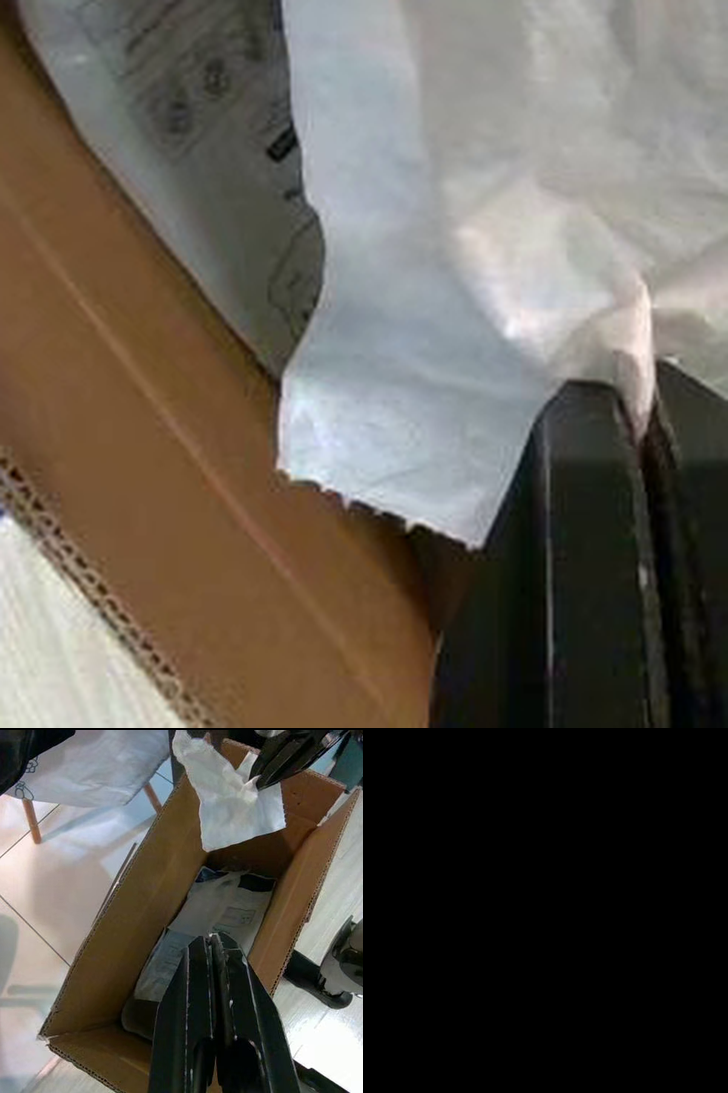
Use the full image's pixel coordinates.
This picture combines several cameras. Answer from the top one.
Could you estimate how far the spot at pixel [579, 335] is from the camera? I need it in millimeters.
99
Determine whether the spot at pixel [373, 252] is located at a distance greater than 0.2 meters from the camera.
no
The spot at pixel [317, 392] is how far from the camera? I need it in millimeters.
128
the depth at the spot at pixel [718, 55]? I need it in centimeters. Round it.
11
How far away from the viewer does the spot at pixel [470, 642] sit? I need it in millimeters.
77
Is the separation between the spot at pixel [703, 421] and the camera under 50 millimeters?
no
